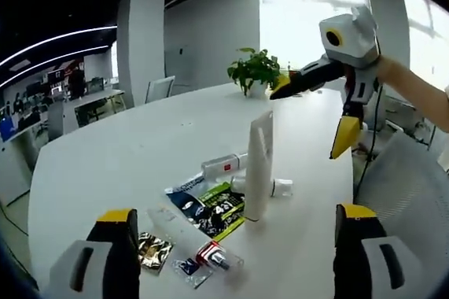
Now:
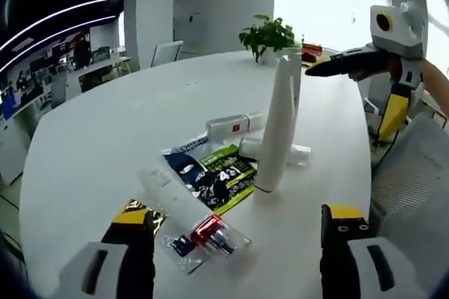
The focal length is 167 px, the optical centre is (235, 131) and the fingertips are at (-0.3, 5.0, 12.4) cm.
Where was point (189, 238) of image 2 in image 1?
[194, 260]
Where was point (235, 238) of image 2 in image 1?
[230, 257]
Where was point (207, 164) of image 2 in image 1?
[204, 200]
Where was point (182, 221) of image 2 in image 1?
[188, 247]
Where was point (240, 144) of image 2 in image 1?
[231, 182]
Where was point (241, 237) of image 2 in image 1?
[233, 257]
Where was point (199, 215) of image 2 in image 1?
[201, 242]
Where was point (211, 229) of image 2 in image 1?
[210, 252]
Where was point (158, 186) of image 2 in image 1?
[165, 220]
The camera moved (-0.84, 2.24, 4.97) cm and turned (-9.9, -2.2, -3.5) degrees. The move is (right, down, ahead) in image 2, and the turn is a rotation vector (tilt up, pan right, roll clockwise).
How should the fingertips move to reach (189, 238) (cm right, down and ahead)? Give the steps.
Same point in image 1: (194, 260)
Lens distortion: too large to triangulate
Depth ~ 14.0 cm
Right of the camera ~ -4.8 cm
Down from the camera ~ 11.0 cm
From the fingertips = (right, down, depth) - fingertips = (-4.8, 11.0, 14.0) - (-0.3, 5.0, 12.4) = (-4.5, 6.0, 1.6) cm
Between the fingers? no
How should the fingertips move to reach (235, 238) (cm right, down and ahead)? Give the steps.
Same point in image 1: (230, 257)
Lens distortion: too large to triangulate
Depth ~ 14.0 cm
Right of the camera ~ 0.0 cm
Down from the camera ~ 10.5 cm
From the fingertips = (right, down, depth) - fingertips = (0.0, 10.5, 14.0) - (-0.3, 5.0, 12.4) = (0.3, 5.5, 1.6) cm
Between the fingers? no
